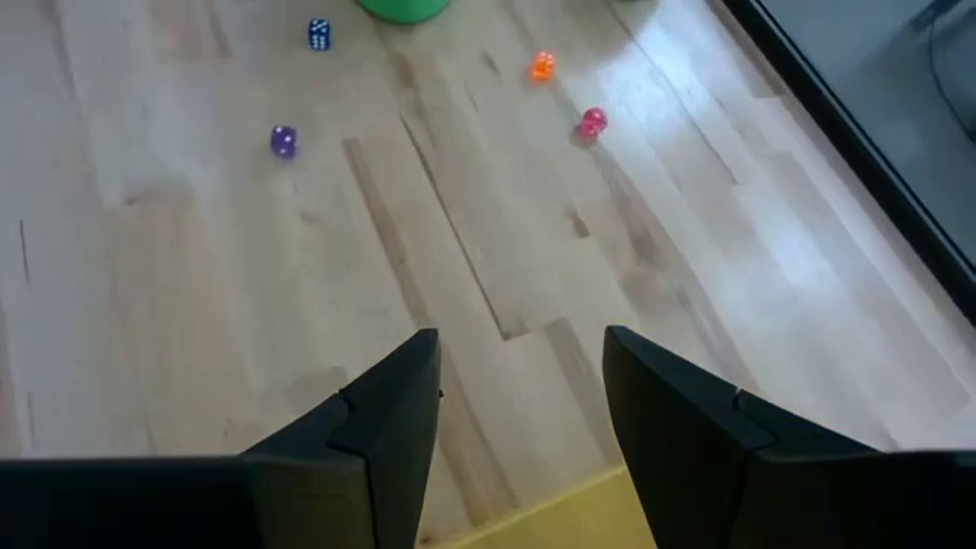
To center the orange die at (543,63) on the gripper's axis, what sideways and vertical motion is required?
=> Right: 32 millimetres / up: 71 millimetres.
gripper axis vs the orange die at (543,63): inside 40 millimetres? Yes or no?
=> No.
